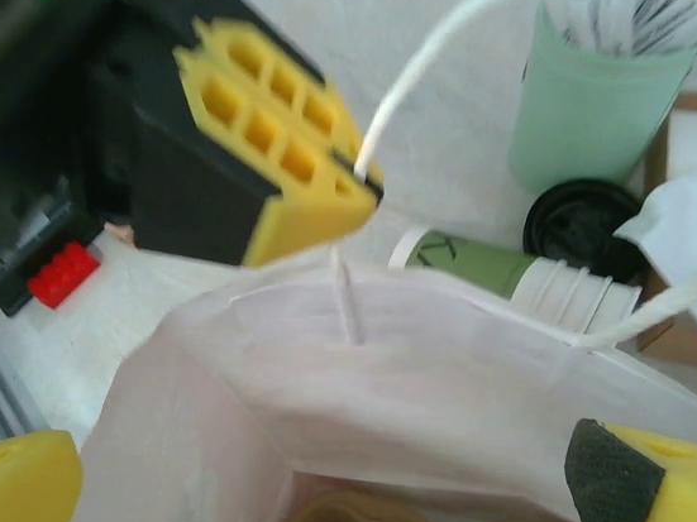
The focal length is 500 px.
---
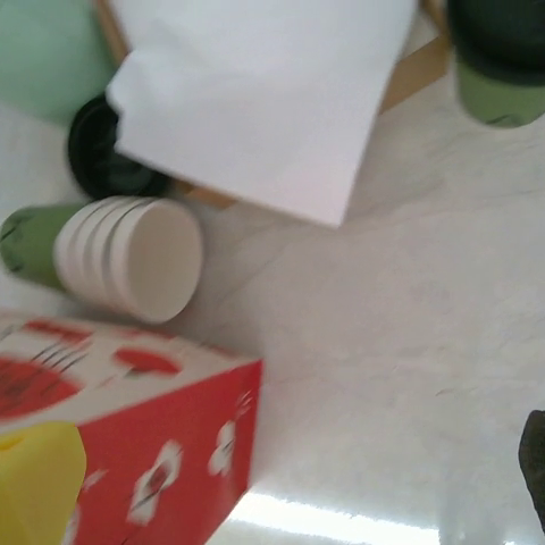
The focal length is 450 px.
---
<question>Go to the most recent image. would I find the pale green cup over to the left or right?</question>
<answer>Left</answer>
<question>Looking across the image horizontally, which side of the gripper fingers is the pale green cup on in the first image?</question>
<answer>Right</answer>
